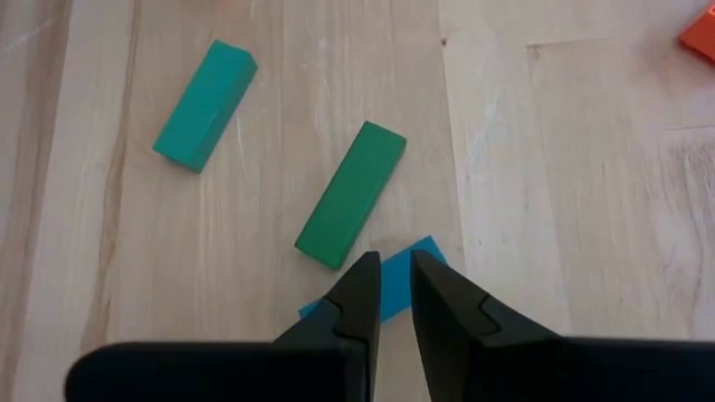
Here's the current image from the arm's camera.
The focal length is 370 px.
Scanning this photo from bottom to top, which of the small orange block @ (698, 37) or the green bar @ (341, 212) do you reach last?
Answer:
the small orange block
Moving sideways, through which edge could the small orange block @ (698, 37) leave the frame after the shorter trip: left or right?
Answer:
right
In a horizontally mirrored copy of this shot, the small orange block @ (698, 37) sits on which side of the green bar, left or right?
Answer:
left
